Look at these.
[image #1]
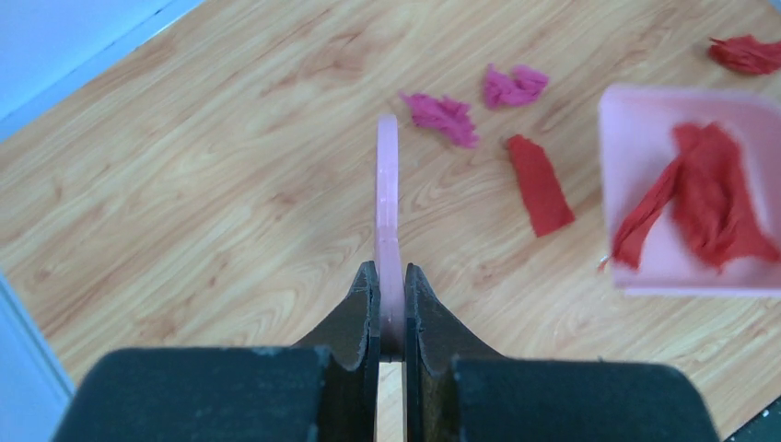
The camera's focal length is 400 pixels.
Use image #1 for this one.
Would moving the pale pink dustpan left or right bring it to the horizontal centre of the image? left
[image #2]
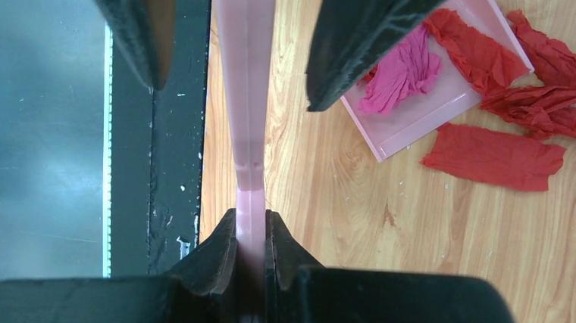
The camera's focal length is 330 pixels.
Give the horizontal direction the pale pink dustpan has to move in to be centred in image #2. left
